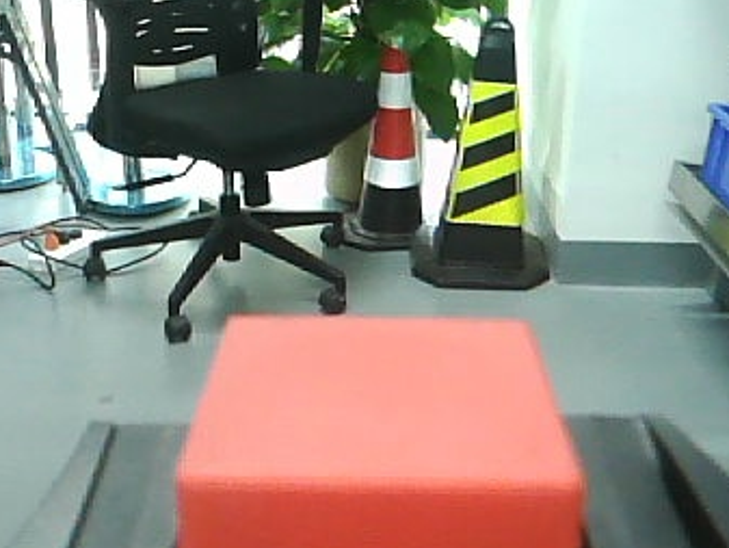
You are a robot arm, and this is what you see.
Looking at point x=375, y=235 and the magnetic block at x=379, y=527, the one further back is point x=375, y=235.
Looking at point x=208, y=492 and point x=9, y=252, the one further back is point x=9, y=252.
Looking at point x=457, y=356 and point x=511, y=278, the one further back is point x=511, y=278.
